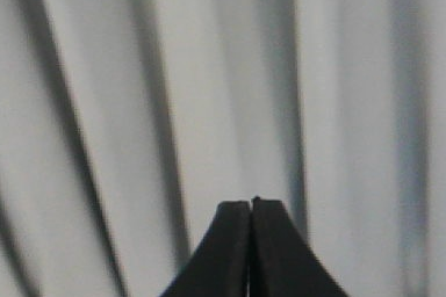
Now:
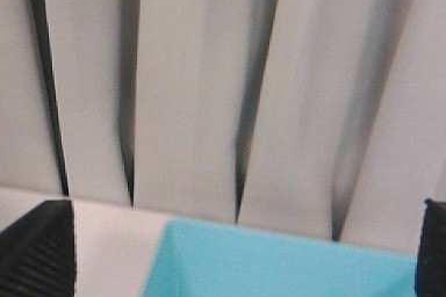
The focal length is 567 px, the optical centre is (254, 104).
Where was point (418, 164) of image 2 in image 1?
out of view
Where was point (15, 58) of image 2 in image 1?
[75, 214]
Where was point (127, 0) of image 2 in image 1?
[168, 141]
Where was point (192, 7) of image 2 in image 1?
[227, 136]
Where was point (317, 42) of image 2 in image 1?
[352, 145]
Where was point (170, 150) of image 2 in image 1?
hidden
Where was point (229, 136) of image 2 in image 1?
hidden
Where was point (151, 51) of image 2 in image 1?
[197, 184]
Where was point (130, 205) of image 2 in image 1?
out of view
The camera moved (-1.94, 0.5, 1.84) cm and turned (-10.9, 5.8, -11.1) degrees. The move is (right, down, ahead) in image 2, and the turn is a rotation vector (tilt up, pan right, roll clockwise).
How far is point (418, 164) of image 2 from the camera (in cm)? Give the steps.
In image 1: out of view, so can't triangulate
Depth by eye ≈ 57.4 cm
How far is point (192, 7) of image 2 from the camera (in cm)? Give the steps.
In image 1: (227, 136)
Lens distortion: small
Without the rotation = (227, 136) rotated by (10.9, -5.8, 11.1) degrees = (173, 16)
Disparity in x = 173 − 192 = -19 px
Pixels from centre = 173 − 254 = -81 px
Depth = (focal length × move right − pixels from centre × move ahead) / disparity = (567 × (-1.94) − (-81) × 1.84) / (-19) = (-1099.98 − (-149.04)) / (-19) = -950.94 / (-19) = 50.0 cm
